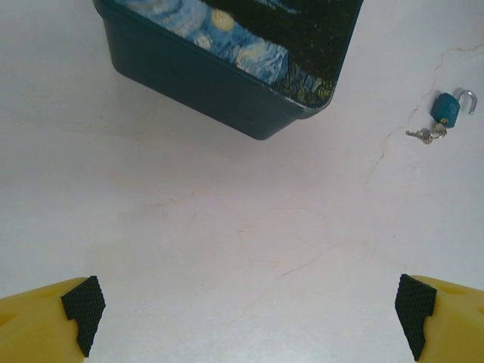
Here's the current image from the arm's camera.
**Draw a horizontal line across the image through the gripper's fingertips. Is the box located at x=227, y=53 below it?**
No.

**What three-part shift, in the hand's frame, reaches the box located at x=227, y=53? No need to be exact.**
Head 10 mm left, 63 mm up and 88 mm forward.

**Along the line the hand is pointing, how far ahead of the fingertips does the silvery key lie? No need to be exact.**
Roughly 200 mm.

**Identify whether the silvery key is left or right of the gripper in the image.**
Right, as far as I can tell.

